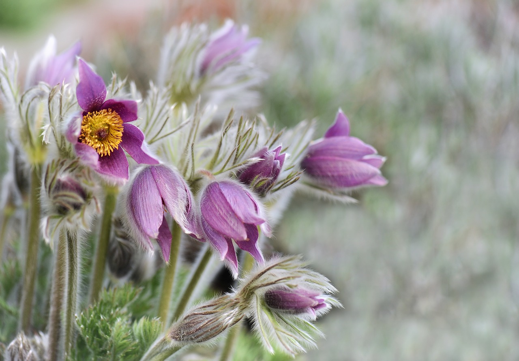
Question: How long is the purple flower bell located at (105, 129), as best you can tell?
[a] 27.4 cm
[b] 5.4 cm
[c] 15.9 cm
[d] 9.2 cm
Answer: b

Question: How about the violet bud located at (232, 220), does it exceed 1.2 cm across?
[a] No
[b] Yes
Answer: b

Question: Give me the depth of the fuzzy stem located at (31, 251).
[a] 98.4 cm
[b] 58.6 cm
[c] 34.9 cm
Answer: c

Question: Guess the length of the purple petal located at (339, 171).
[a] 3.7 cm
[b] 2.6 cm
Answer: a

